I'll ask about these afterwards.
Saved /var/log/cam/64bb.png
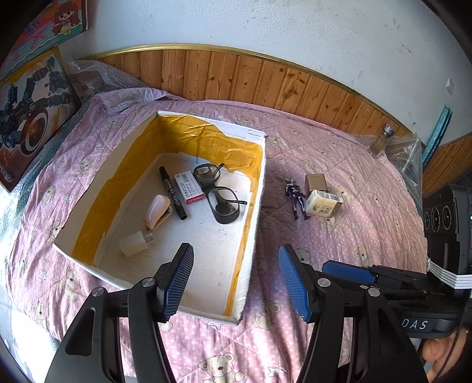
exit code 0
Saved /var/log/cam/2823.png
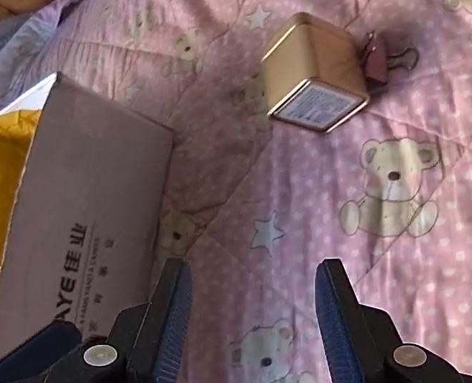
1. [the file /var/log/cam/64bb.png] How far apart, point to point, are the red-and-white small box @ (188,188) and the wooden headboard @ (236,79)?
Close to 48.2cm.
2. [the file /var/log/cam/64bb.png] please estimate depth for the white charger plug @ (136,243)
About 24.2cm.
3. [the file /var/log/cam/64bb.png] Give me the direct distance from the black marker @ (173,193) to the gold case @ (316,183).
The distance is about 30.2cm.
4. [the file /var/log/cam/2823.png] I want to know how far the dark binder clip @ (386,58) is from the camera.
I'd estimate 25.5cm.
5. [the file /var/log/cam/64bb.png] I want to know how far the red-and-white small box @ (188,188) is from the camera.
The depth is 33.8cm.
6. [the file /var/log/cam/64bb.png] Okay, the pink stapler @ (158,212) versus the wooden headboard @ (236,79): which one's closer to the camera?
The pink stapler is closer to the camera.
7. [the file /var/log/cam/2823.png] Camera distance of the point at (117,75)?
Depth: 49.8cm.
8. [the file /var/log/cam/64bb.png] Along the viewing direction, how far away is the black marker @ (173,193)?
Roughly 32.6cm from the viewpoint.
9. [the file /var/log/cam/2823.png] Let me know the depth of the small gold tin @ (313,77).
Close to 22.8cm.
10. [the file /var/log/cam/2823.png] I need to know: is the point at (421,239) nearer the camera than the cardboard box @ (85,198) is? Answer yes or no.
Yes
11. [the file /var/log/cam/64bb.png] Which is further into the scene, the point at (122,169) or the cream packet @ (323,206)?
The more distant is the cream packet @ (323,206).
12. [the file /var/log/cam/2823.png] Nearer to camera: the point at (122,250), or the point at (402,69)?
The point at (402,69) is nearer the lens.
